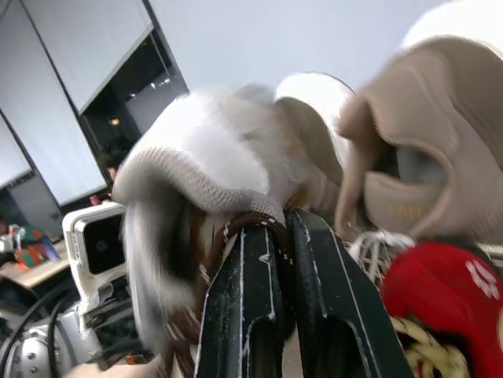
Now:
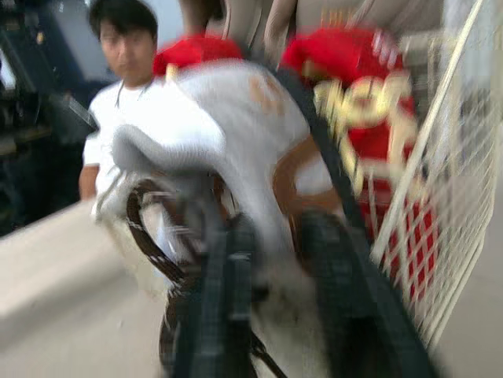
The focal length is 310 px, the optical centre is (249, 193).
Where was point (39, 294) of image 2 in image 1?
out of view
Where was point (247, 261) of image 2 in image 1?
on the gripper
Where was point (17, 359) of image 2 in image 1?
out of view
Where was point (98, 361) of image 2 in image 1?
out of view
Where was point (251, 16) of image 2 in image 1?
[315, 185]
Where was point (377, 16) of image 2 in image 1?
[446, 225]
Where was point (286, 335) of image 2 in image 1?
out of view
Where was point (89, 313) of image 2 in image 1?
out of view
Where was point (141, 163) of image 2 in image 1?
moved
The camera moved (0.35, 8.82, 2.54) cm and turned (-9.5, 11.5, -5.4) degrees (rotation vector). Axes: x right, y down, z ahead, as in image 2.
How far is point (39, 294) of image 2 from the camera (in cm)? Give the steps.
In image 1: out of view, so can't triangulate
Estimated depth ≈ 40.0 cm
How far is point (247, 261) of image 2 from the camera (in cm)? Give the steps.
In image 1: it moves with the camera, so can't triangulate
Estimated depth ≈ 7.4 cm
